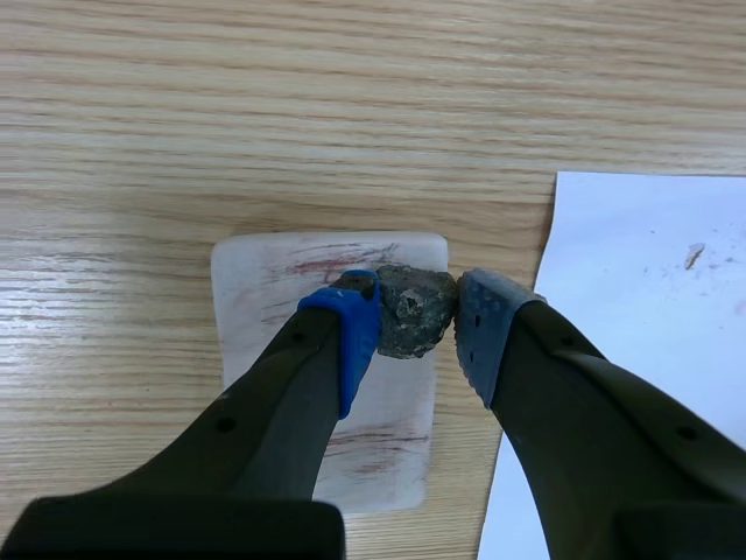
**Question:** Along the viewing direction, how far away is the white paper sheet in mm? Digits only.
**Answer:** 144

